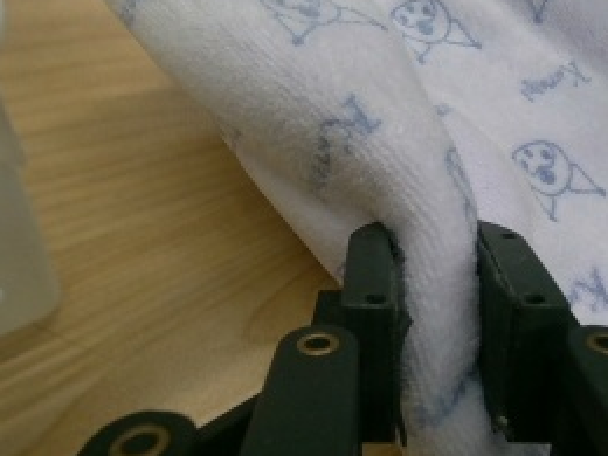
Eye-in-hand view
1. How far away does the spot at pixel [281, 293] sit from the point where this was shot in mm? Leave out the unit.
146
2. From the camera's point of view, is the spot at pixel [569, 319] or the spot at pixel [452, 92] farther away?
spot at pixel [452, 92]
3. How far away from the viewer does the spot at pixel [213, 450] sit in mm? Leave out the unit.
67
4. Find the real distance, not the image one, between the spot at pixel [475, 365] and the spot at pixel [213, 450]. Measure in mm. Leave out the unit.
48
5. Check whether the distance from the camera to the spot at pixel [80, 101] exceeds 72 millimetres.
yes
